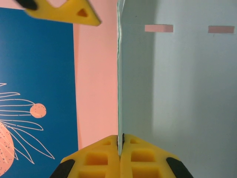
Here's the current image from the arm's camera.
What depth does the camera see the surface at (23,159) at?

352 millimeters

Let me know the depth of the surface at (104,68).

380 millimeters

How far does the surface at (44,45) sit from the surface at (58,157)?

281 millimeters

